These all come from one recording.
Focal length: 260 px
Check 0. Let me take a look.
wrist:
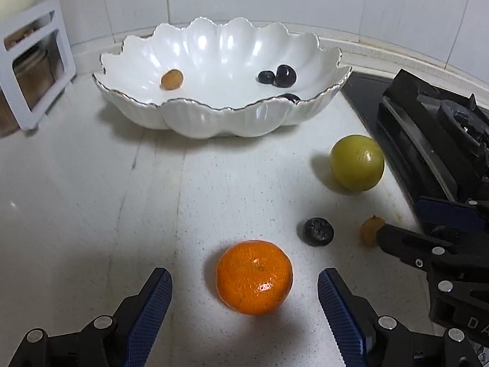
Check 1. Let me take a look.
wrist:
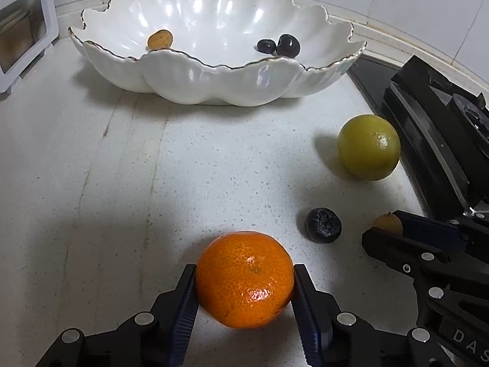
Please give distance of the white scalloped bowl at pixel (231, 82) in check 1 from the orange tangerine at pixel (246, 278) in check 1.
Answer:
113 mm
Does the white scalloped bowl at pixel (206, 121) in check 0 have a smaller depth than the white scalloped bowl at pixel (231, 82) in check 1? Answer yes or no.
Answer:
no
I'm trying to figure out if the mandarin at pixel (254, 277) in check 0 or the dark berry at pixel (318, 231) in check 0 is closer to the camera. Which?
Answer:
the mandarin
